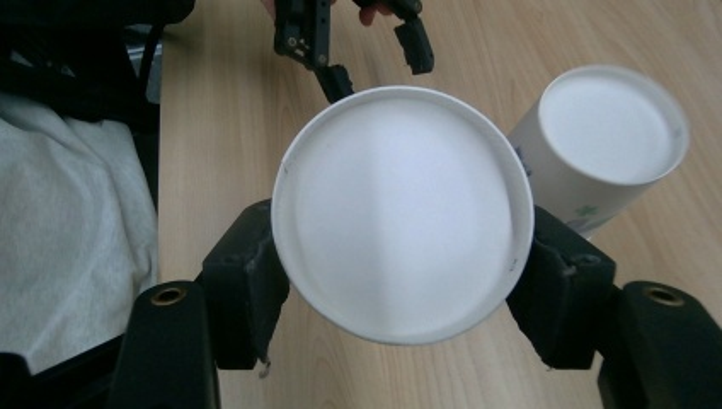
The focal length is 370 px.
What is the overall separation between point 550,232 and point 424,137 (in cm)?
3.4

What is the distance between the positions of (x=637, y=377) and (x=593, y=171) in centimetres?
9.9

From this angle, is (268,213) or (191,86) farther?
(191,86)

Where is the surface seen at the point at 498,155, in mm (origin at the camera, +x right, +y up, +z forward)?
(30, 11, 81)

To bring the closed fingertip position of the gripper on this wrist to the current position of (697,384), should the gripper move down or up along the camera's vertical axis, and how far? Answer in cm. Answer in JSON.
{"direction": "down", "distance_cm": 1.8}

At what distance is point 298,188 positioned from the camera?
0.081 metres

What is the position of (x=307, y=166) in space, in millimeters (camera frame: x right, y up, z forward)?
(-12, 8, 81)

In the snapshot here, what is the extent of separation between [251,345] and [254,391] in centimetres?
23.2

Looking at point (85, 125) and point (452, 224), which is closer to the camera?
point (452, 224)

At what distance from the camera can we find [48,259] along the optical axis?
29.1 cm

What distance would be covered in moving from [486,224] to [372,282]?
2.8cm

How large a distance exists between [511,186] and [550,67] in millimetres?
352

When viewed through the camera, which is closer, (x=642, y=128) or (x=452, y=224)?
(x=452, y=224)

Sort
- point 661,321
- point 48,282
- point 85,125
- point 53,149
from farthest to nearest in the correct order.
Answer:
point 85,125
point 53,149
point 48,282
point 661,321

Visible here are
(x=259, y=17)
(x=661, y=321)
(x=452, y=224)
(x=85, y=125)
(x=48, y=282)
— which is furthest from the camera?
(x=259, y=17)

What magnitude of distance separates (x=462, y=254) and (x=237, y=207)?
0.278m

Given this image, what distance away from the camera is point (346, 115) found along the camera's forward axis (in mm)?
81

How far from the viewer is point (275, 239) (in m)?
0.076

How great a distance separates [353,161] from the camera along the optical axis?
3.21 inches

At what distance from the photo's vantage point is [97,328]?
0.867 ft

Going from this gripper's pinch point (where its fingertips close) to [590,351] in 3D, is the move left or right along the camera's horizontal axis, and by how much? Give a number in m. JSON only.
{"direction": "right", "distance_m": 0.037}

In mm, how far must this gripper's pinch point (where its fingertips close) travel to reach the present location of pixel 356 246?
34

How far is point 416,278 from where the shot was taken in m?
0.078

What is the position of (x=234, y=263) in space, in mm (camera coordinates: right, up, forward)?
(-23, -11, 69)

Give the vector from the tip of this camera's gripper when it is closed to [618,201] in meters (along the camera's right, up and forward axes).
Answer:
(0.094, 0.007, 0.034)

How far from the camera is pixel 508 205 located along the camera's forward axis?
0.080 m

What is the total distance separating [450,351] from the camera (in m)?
0.272
